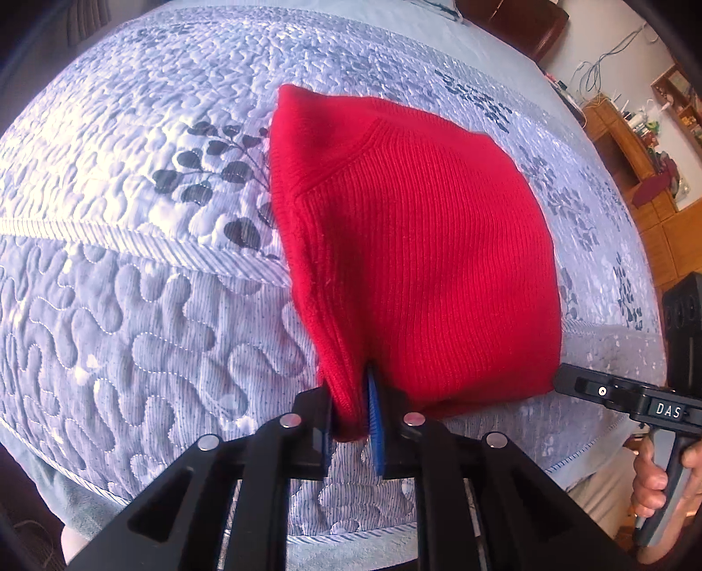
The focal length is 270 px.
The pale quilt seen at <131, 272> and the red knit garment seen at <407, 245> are 0.156 m apart.
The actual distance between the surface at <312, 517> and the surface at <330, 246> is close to 0.144 m.
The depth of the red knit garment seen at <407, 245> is 0.133 m.
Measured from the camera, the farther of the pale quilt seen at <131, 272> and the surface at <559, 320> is the surface at <559, 320>.
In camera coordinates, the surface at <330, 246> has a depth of 0.117 m.
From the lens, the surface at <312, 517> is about 0.112 m away.
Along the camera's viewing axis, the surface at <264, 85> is 0.210 m out.
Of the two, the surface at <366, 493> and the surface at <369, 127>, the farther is the surface at <369, 127>.
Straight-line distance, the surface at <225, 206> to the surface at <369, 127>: 0.106 m.
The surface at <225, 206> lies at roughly 0.149 m from the camera.
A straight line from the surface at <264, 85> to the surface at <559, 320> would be 0.355 m long.
